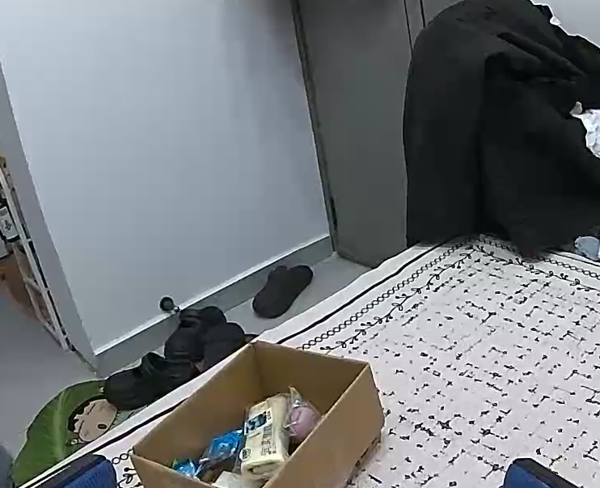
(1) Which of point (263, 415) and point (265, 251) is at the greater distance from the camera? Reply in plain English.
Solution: Of point (263, 415) and point (265, 251), the one farther from the camera is point (265, 251).
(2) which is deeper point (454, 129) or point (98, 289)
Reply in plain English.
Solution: Between point (454, 129) and point (98, 289), the more distant from the lens is point (98, 289).
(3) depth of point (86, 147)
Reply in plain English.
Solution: Relative to the camera, point (86, 147) sits at a depth of 157 cm.
